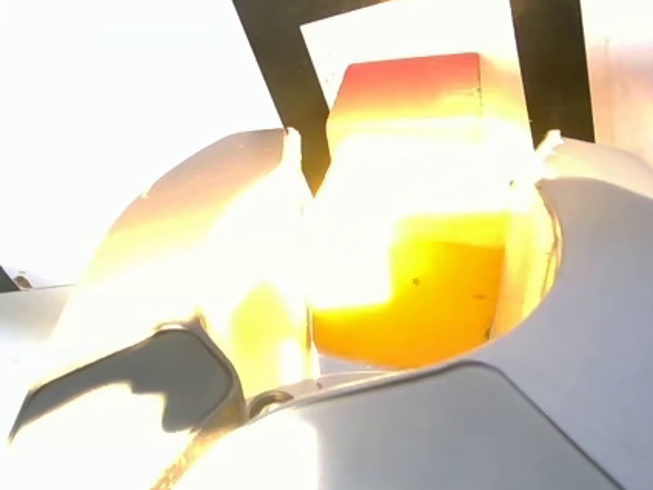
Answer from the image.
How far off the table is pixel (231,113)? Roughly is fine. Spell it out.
zero millimetres
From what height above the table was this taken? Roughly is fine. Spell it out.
one hundred seventy-nine millimetres
